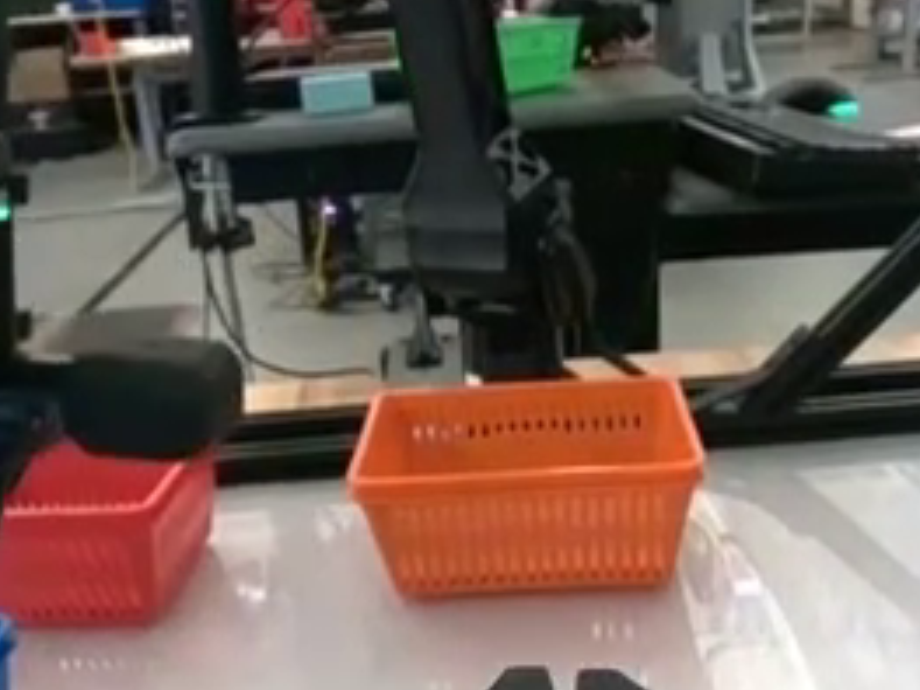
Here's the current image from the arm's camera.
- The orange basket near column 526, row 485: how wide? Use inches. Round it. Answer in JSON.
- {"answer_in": 6}
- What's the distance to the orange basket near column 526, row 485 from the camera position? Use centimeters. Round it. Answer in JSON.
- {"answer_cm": 48}
